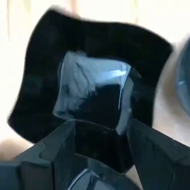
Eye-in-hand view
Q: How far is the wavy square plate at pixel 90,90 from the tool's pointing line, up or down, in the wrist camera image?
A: 11 millimetres up
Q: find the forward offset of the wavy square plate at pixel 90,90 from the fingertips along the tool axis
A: Approx. 37 millimetres
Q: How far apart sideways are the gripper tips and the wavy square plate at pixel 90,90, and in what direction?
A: 5 millimetres to the left
